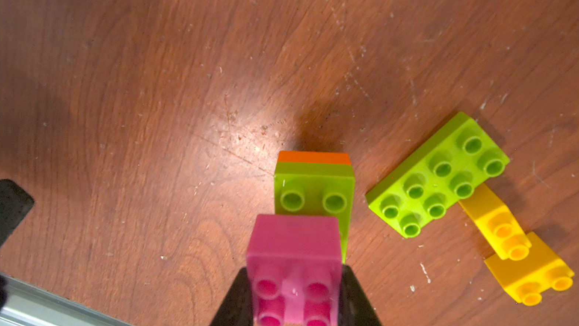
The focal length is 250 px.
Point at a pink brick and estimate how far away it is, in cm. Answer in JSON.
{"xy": [294, 255], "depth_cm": 7.9}
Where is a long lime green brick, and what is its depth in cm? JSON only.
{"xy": [459, 157], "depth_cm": 12.1}
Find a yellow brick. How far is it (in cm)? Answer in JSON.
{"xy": [526, 276], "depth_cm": 13.6}
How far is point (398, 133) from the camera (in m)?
0.13
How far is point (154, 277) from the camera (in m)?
0.18
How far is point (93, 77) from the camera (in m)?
0.12
